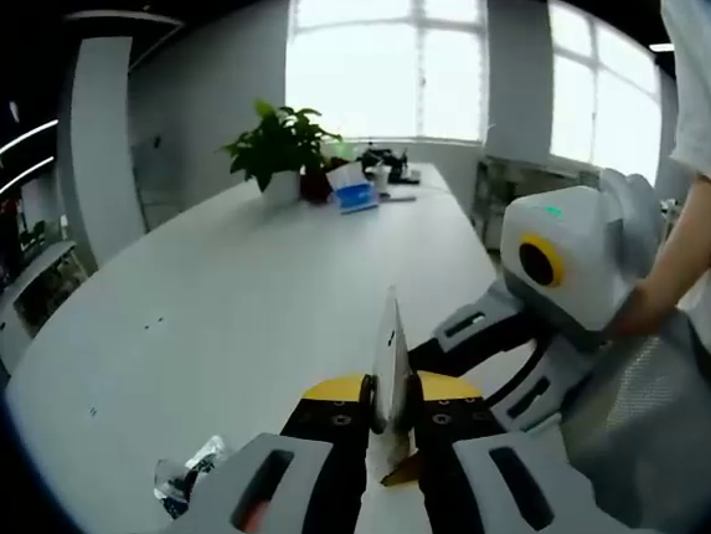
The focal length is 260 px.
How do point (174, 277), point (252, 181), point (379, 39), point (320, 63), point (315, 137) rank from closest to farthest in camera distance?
1. point (174, 277)
2. point (315, 137)
3. point (252, 181)
4. point (379, 39)
5. point (320, 63)

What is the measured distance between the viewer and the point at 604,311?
7.1 cm

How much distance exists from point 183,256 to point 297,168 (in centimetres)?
44.1

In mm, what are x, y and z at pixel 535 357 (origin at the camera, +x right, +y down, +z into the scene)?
(100, 52, 117)

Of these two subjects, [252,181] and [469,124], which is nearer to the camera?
[252,181]

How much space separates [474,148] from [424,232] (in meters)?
1.773

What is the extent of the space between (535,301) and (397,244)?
460 millimetres

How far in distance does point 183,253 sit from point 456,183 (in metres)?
2.095

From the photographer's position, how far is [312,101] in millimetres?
1946

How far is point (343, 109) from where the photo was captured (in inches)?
77.29

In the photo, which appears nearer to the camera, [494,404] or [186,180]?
[494,404]

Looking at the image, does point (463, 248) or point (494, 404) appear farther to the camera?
point (463, 248)

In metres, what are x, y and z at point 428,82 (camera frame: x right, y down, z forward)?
(0.567, -1.537, 1.734)

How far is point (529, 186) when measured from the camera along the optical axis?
5.677 feet

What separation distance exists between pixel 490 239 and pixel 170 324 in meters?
2.170

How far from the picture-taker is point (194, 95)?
1886 millimetres

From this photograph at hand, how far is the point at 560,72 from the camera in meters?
1.291

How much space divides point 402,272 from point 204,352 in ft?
1.179

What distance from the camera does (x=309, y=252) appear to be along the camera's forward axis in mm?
564

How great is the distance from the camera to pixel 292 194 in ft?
2.822

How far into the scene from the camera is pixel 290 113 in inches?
31.42

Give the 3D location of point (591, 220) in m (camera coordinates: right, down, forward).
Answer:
(0.098, -0.020, 0.076)

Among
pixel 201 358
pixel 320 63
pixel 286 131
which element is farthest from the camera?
pixel 320 63
